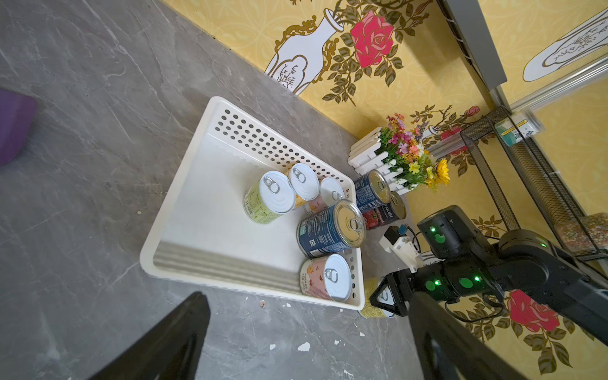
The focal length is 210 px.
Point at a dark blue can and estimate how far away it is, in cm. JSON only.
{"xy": [372, 190], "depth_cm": 49.6}
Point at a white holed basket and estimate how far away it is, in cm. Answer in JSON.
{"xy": [205, 246], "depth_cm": 32.0}
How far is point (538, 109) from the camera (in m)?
0.692
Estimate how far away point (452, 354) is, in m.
0.070
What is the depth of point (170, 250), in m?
0.290
